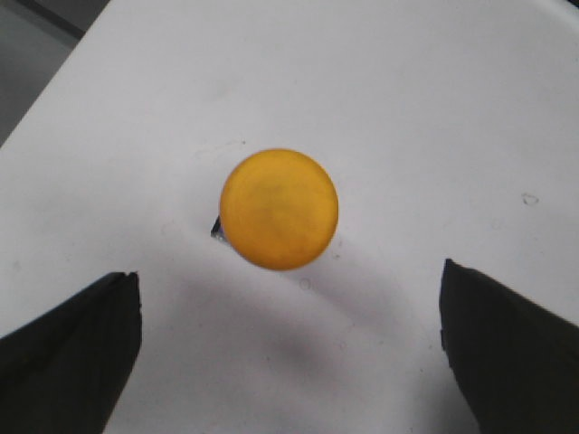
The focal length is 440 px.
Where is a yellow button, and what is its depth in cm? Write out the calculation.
Location: (278, 207)
Endpoints: (279, 149), (279, 269)
Span in the image = 269 - 149 = 120 px
Physical span ≈ 3.8 cm
Depth = focal length * physical span / span in the image = 440 * 3.8 / 120 = 13.9 cm
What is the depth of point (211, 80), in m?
0.219
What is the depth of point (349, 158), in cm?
22.3
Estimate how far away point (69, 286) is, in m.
0.194
